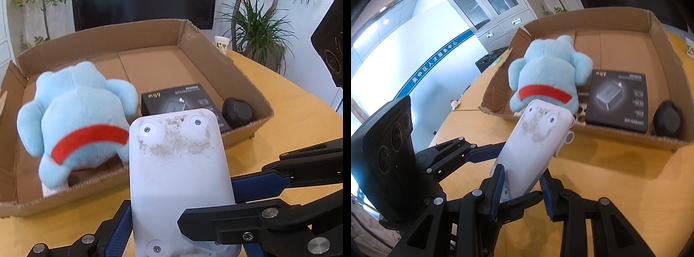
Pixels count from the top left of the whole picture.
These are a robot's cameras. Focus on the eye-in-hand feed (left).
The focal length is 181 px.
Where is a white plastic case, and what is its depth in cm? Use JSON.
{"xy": [178, 186], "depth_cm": 10.8}
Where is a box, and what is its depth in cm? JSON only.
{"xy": [240, 77], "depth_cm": 31.4}
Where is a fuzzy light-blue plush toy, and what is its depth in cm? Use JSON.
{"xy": [79, 121], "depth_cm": 17.9}
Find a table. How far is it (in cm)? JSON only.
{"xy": [294, 121], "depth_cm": 38.5}
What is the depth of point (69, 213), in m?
0.202
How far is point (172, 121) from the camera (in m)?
0.122
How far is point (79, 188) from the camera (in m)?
0.169
